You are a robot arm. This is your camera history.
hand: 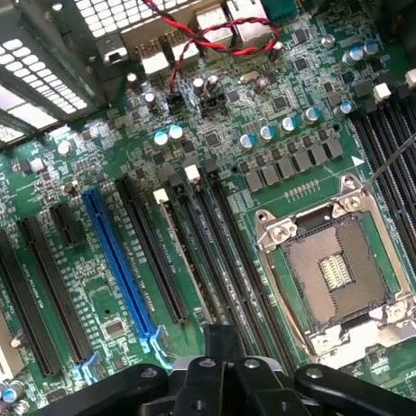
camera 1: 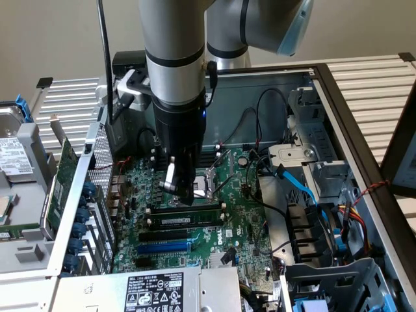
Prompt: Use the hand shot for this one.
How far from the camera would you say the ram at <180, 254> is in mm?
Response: 211 millimeters or so.

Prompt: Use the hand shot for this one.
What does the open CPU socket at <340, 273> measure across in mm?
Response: Somewhere near 78 millimeters.

